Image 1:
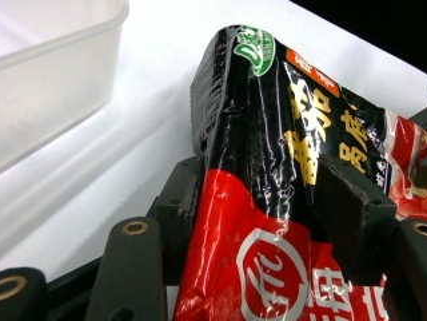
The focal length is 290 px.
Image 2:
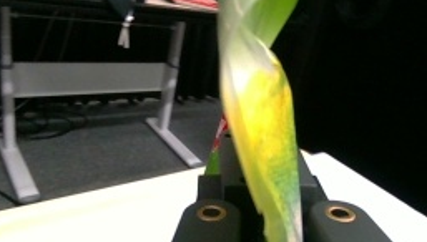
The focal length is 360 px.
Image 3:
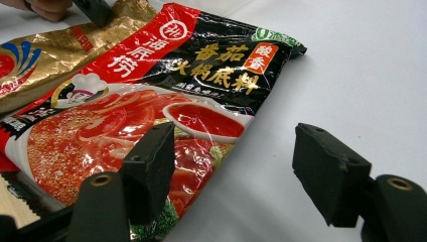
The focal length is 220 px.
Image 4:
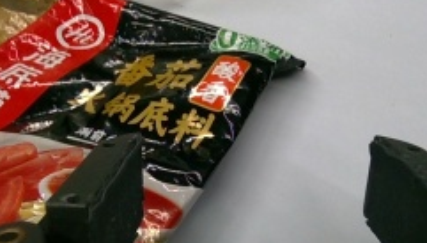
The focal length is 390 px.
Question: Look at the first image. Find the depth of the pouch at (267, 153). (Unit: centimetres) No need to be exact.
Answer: About 9 cm.

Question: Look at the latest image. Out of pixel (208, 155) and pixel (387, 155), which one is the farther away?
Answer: Pixel (208, 155).

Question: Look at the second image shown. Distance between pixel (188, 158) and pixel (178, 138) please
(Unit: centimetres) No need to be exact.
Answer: About 22 cm.

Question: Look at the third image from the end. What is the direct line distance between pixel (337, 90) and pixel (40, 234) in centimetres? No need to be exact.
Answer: About 137 cm.

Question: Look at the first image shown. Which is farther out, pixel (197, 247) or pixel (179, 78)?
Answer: Pixel (179, 78).

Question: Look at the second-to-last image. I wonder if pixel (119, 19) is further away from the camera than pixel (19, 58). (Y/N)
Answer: Y.

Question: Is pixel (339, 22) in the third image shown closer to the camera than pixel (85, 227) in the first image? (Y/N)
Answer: N.

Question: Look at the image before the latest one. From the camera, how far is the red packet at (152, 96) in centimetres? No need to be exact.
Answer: About 15 cm.

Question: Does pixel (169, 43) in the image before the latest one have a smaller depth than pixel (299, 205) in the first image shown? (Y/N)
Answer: N.

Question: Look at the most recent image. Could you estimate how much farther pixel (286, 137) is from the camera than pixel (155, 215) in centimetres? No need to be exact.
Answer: About 6 cm.

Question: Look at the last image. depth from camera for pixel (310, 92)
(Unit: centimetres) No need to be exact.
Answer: About 21 cm.

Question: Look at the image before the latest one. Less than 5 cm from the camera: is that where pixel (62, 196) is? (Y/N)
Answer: N.

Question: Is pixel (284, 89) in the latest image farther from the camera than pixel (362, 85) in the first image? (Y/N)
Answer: N.

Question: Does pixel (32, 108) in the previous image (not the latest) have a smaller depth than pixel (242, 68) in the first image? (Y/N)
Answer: N.

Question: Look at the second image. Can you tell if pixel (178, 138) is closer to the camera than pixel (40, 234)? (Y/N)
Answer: N.

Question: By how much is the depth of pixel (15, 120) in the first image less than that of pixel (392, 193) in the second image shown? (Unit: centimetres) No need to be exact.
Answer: 123 cm.

